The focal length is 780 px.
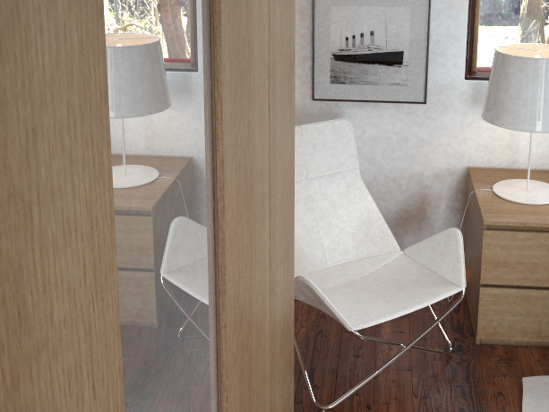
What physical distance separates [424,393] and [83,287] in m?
2.34

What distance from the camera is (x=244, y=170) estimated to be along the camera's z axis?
1320 mm

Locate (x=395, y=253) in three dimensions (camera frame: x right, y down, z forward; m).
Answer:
(0.48, 0.19, 3.12)

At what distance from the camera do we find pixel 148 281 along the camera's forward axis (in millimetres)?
858

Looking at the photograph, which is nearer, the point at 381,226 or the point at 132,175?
the point at 132,175

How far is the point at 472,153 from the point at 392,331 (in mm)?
868

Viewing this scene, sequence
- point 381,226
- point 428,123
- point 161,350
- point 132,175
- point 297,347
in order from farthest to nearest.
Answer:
point 428,123
point 381,226
point 297,347
point 161,350
point 132,175

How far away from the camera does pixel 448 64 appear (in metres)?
3.30

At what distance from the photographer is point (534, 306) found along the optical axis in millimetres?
2972

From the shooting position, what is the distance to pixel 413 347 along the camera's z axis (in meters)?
2.80

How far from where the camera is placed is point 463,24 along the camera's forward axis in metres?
3.23

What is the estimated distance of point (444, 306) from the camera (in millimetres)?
3355

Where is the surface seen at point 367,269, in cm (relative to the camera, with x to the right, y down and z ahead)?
(36, 24, 307)

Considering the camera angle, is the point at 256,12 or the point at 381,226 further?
the point at 381,226

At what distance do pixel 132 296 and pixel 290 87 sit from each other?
3.79 feet

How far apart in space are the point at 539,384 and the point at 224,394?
1.84 metres

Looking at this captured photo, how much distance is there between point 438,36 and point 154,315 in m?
2.65

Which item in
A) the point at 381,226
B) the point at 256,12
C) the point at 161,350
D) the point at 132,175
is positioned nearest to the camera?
the point at 132,175

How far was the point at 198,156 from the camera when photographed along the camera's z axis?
1.04 metres

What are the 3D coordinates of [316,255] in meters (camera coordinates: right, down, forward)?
(0.16, 0.19, 3.07)

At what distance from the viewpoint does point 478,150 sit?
3.43 meters

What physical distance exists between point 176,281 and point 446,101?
2.60 m

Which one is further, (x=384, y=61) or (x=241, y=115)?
(x=384, y=61)
